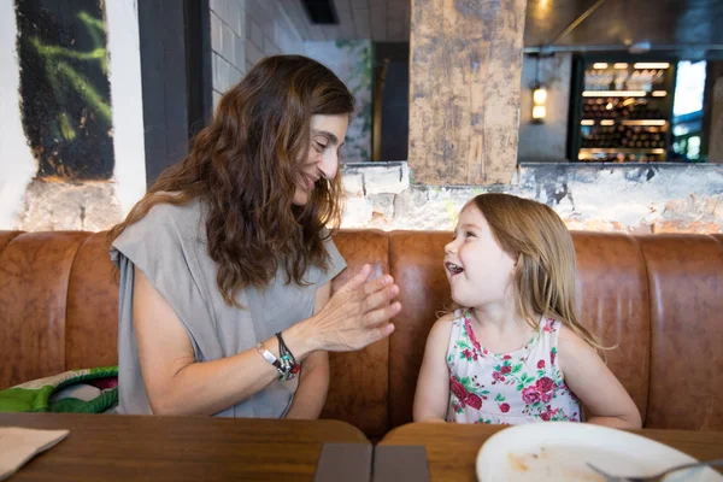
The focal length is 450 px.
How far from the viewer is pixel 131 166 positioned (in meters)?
2.06

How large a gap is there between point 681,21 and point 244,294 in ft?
25.9

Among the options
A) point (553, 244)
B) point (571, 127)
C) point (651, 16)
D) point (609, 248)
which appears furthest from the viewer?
point (571, 127)

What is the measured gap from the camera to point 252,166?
43.3 inches

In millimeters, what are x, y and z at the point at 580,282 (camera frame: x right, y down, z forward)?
(720, 137, 1478)

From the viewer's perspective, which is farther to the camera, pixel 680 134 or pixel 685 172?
pixel 680 134

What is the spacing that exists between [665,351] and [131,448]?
5.08 feet

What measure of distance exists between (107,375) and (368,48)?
22.6 feet

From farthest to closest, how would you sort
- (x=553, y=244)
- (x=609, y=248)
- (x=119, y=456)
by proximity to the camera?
1. (x=609, y=248)
2. (x=553, y=244)
3. (x=119, y=456)

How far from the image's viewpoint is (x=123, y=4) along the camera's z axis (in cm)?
199

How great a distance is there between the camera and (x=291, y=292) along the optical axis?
127cm

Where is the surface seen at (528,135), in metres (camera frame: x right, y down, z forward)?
(3.01, -1.90, 8.10)

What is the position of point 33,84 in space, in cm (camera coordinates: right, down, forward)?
(-148, -70, 202)

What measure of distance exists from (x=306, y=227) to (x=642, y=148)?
7.95 meters

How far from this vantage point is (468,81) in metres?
1.81

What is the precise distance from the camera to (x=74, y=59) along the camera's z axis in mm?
2010

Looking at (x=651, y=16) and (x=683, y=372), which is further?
(x=651, y=16)

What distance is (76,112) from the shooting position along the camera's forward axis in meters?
2.03

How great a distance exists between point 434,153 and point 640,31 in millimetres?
7016

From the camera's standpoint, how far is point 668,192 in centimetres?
185

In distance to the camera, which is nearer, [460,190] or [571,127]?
[460,190]

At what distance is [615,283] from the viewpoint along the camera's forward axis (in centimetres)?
148

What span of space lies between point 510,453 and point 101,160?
2113mm
